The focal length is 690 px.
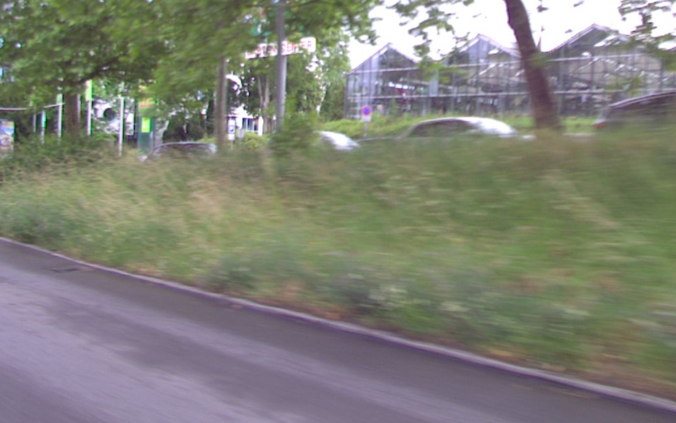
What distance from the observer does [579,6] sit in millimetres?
11845

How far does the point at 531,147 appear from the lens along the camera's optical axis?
9.43m

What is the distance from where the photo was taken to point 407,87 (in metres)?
42.1

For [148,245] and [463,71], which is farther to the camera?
[463,71]

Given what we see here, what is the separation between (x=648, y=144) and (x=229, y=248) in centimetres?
583

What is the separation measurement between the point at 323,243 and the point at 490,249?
214 centimetres

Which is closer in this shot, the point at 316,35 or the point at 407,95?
the point at 316,35

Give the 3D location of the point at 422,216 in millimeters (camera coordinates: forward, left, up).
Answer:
(9165, -1148, -64)

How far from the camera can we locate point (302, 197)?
39.1ft

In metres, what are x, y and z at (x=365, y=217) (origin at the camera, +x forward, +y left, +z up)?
(9.70, -0.40, -0.07)

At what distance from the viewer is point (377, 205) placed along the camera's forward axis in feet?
31.7

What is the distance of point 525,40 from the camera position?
11.2 metres

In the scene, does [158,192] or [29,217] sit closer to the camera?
[29,217]

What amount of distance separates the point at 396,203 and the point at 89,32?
12892 mm

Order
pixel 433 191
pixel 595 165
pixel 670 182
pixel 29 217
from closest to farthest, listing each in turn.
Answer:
1. pixel 670 182
2. pixel 595 165
3. pixel 433 191
4. pixel 29 217

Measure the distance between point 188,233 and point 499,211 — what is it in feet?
14.4

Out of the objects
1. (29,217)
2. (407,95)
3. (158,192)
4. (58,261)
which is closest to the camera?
(58,261)

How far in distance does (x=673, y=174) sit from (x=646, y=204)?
456 mm

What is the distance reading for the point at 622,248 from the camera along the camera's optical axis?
22.2 ft

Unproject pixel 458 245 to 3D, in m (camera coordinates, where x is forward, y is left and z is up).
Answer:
(8.26, -1.47, -0.40)

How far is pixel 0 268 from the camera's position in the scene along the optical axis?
11.3m

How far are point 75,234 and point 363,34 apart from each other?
1043 cm

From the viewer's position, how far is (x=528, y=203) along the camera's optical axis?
833cm
